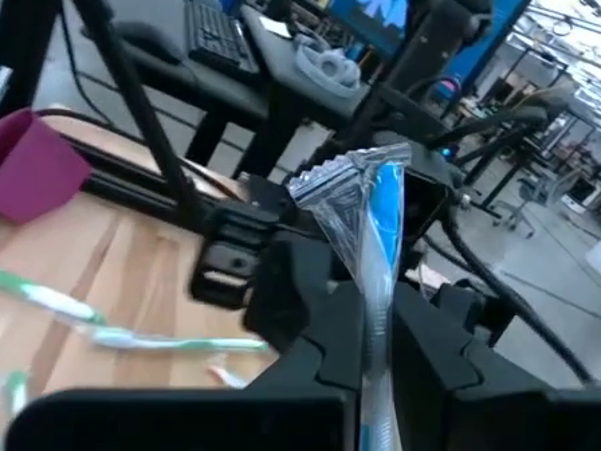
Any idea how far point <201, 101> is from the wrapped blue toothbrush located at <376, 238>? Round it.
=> 0.82 meters
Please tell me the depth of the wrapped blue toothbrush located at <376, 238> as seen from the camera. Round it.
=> 0.11 meters
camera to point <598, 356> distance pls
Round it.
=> 3.47 meters
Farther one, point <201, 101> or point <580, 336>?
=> point <580, 336>
